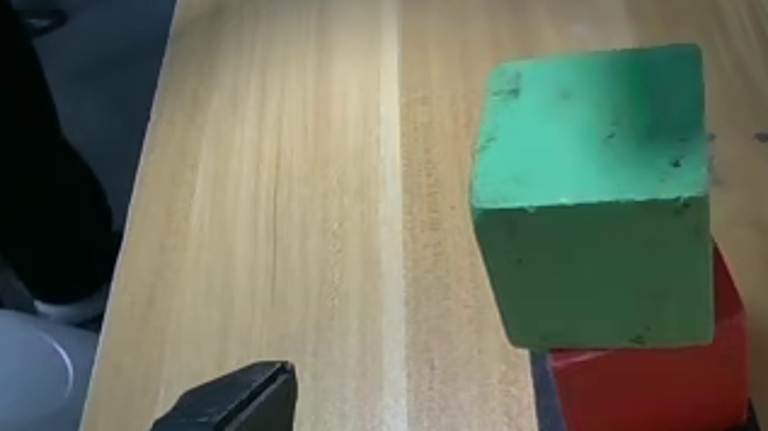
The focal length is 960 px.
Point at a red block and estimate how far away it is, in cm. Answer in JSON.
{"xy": [638, 400], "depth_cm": 20.4}
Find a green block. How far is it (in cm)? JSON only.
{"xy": [589, 187], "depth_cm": 16.2}
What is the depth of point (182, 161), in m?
0.32
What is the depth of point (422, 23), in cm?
34.3
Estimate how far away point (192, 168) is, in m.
0.32
